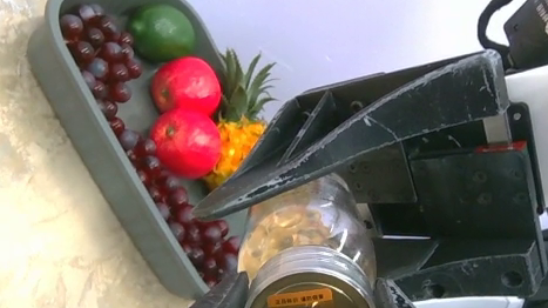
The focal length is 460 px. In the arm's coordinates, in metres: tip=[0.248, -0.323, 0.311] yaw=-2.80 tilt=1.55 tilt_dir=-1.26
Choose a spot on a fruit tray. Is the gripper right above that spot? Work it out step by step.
Fruit tray: at (65, 81)
Where the gripper would land: left of the image
Offset right in the image ~ -0.024 m (as if seen from straight overhead; perspective puts the point's pixel right of the landing spot)
Offset up in the image ~ 0.261 m
Image right, in the arm's axes = (cos(yaw), sin(yaw)) = (cos(-2.80), sin(-2.80)) = (-0.942, -0.335)
Image up, in the arm's axes = (-sin(yaw), cos(yaw)) = (0.335, -0.942)
Move = offset right * image right + offset up * image up = -0.024 * (-0.942, -0.335) + 0.261 * (0.335, -0.942) = (0.110, -0.238) m
Target = tip + move = (0.248, -0.323) + (0.110, -0.238) = (0.358, -0.561) m
Length of the move = sqrt(0.110**2 + (-0.238)**2) = 0.262 m
Lined up (within 0.02 m)? 0.262 >= 0.02, so no
